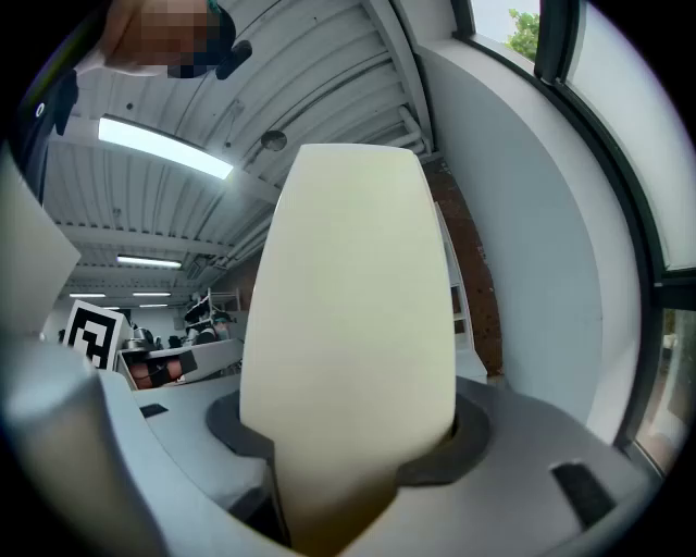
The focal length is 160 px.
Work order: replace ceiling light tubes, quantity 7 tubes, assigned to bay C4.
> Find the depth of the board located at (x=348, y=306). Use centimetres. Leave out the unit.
5.9
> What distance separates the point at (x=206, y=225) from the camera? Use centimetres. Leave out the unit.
218.9
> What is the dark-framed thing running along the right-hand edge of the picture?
It's a window with a dark frame.
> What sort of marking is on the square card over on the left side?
It has a blocky black-and-white pattern, like a printed fiducial marker.
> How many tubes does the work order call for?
7 tubes
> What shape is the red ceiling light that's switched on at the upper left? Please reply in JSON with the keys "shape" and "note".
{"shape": "long, narrow rectangle", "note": "The light is white, not red."}
